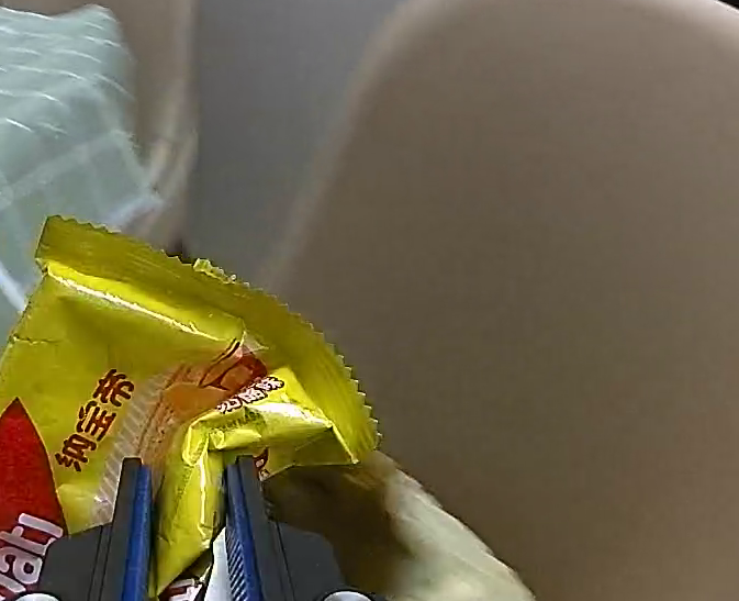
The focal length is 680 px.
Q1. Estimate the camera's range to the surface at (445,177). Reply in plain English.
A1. The surface at (445,177) is at a depth of 43.4 centimetres.

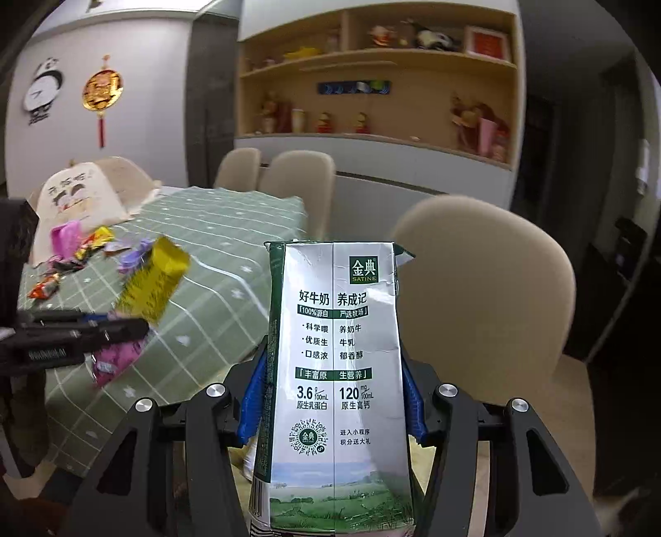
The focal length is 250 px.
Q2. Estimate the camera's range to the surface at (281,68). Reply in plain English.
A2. The surface at (281,68) is at a depth of 116.3 centimetres.

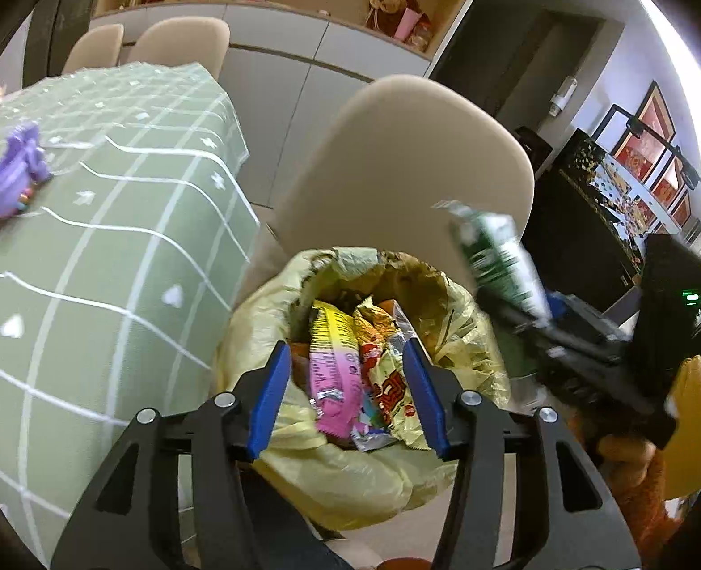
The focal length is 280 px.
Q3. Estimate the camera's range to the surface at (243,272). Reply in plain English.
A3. The surface at (243,272) is at a depth of 21.8 centimetres.

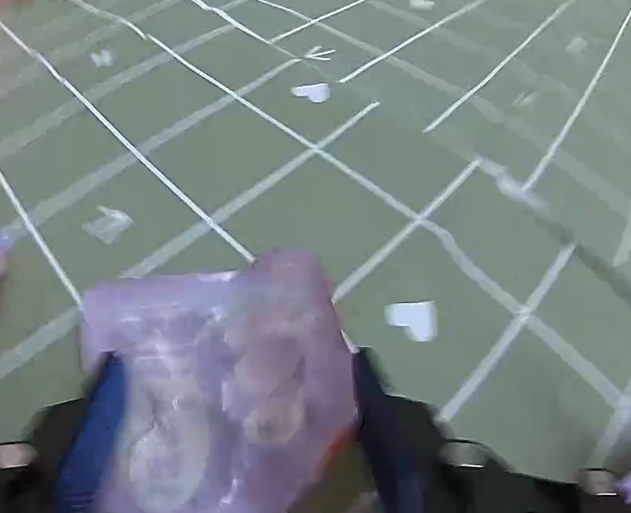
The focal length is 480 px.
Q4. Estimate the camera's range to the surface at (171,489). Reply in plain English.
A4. The surface at (171,489) is at a depth of 10.1 centimetres.

